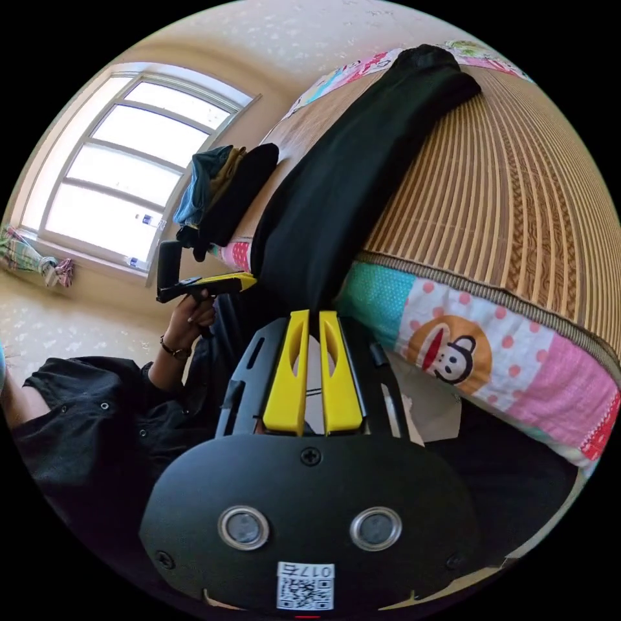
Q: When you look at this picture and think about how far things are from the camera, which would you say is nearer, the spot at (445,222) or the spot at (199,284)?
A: The spot at (445,222).
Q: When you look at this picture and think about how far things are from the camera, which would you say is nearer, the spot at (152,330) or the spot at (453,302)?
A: The spot at (453,302).
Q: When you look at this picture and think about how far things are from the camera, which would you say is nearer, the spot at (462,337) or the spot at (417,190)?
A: The spot at (462,337).
